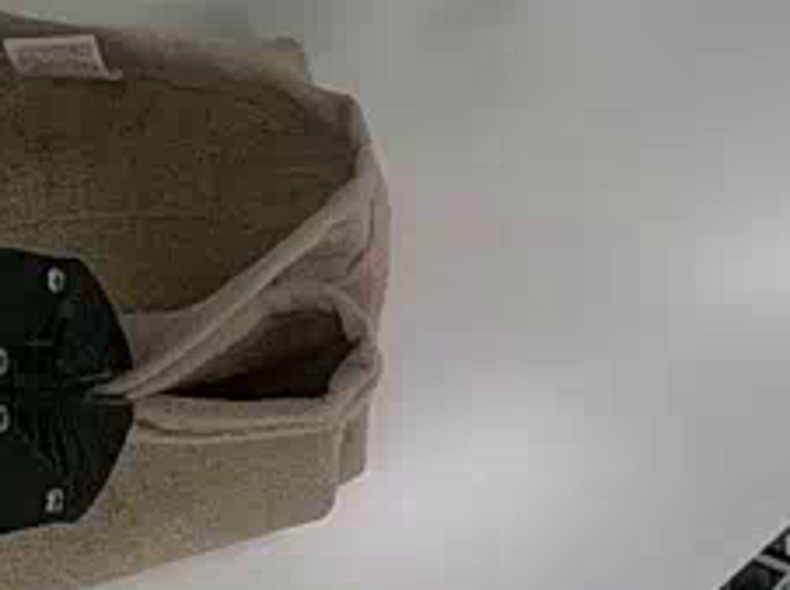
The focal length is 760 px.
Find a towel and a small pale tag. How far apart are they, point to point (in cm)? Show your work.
Towel: pixel (169, 165), depth ≈ 28.0 cm
Small pale tag: pixel (61, 57), depth ≈ 24.4 cm
Offset across the image ≈ 3.6 cm
Depth offset = 28.0 − 24.4 = 3.6 cm
Distance = √(offset across the image² + depth offset²) = √(3.6² + 3.6²) = 5.1 cm
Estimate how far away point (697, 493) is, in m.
0.573
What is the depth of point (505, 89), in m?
0.392
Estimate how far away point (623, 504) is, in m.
0.523
